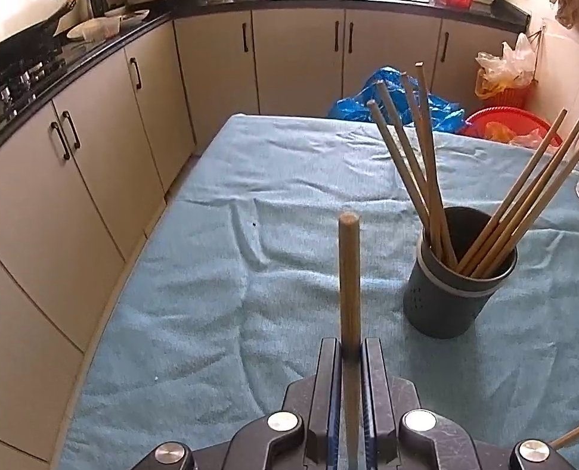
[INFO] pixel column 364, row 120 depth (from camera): 85.7 centimetres
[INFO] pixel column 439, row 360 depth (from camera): 29.8 centimetres
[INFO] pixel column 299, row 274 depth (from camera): 37.6 centimetres
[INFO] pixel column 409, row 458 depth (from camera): 6.6 centimetres
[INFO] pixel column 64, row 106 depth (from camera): 87.1 centimetres
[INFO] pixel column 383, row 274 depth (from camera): 37.0 centimetres
